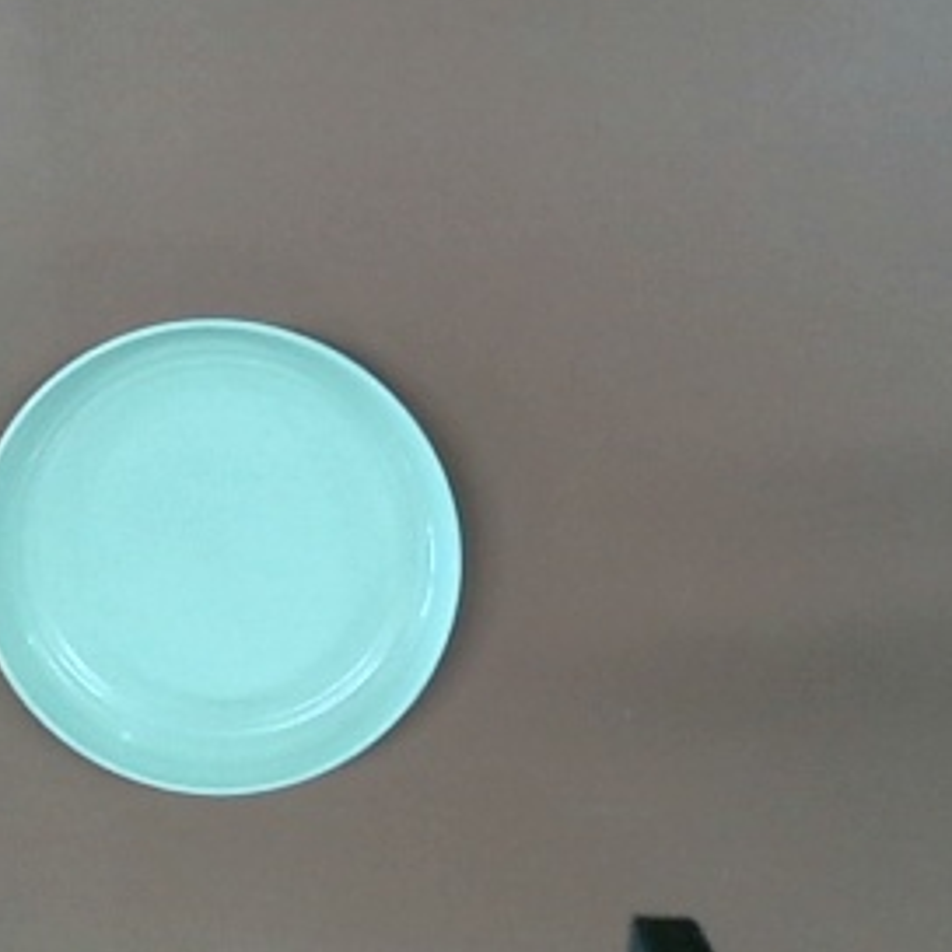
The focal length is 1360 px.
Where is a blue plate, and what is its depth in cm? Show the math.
Position in the image: (218, 537)
Edge pixels: (217, 320), (217, 792)
Size in the image = 792 − 320 = 472 px
Physical size ≈ 19.9 cm
Depth = focal length × physical size ÷ size in the image = 1360 × 19.9 ÷ 472 = 57.3 cm
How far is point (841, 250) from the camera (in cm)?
54.3
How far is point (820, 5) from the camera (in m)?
0.527
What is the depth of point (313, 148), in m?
0.541
